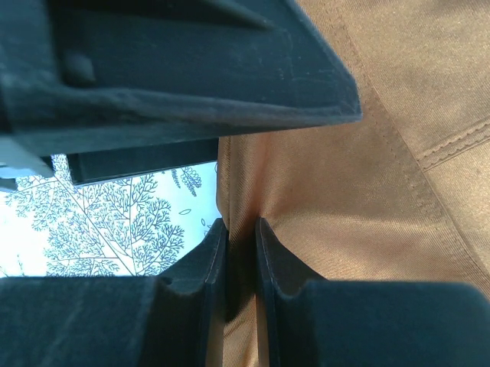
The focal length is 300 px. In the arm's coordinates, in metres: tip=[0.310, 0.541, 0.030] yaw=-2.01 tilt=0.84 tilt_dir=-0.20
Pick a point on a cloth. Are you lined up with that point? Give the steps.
Cloth: pixel (380, 196)
Going straight down, the gripper lands at: (242, 225)
Offset right in the image ≈ 0.065 m
Offset up in the image ≈ 0.015 m
Image right, in the arm's axes = (cos(yaw), sin(yaw)) = (cos(-2.01), sin(-2.01)) = (-0.425, -0.905)
Image up, in the arm's axes = (-sin(yaw), cos(yaw)) = (0.905, -0.425)
Move = offset right × image right + offset up × image up = 0.065 × (-0.425, -0.905) + 0.015 × (0.905, -0.425) = (-0.014, -0.065) m
Goal = tip + move = (0.310, 0.541) + (-0.014, -0.065) = (0.296, 0.476) m
Distance to move = √((-0.014)² + (-0.065)²) = 0.066 m
Lined up (within 0.02 m)? 0.066 ≥ 0.02, so no
